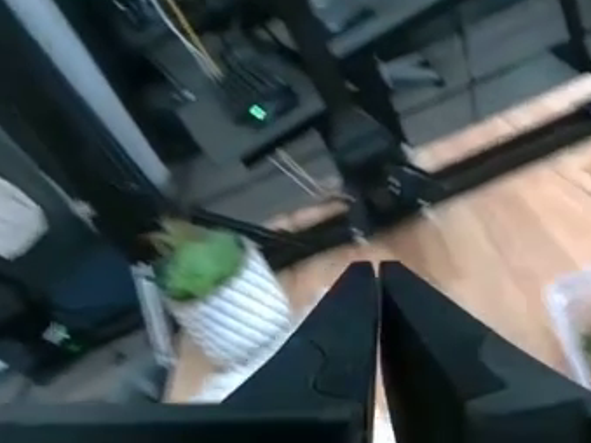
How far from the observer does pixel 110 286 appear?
112.4cm

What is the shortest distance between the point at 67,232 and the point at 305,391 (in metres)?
2.05

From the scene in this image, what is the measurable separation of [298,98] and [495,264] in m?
0.70

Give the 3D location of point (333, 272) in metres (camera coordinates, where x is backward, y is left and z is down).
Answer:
(-0.816, -0.056, 0.073)

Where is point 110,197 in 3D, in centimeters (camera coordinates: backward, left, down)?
(-80.1, 25.6, -3.4)

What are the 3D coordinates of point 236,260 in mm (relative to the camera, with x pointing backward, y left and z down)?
(-692, 70, 46)

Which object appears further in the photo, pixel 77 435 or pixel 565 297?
pixel 565 297

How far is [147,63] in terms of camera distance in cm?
376.5

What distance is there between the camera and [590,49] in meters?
2.79

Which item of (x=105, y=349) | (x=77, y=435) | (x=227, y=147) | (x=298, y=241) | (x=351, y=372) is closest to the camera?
(x=77, y=435)

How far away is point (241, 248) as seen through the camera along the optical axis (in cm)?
71.8

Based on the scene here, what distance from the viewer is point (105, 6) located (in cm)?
351.9

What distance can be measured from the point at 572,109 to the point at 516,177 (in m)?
0.16

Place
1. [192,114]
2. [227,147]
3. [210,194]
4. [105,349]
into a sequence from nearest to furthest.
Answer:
[105,349]
[227,147]
[192,114]
[210,194]

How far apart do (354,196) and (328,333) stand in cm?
80.1

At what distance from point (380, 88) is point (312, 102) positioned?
0.15 metres

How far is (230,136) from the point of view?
1.30m

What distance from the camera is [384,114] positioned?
1.25m

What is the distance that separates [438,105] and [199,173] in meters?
1.56

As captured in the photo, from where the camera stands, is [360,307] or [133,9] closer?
[360,307]

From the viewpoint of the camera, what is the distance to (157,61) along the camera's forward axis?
3.72 meters

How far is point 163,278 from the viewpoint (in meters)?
0.70

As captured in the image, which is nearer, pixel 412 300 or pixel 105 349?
pixel 412 300
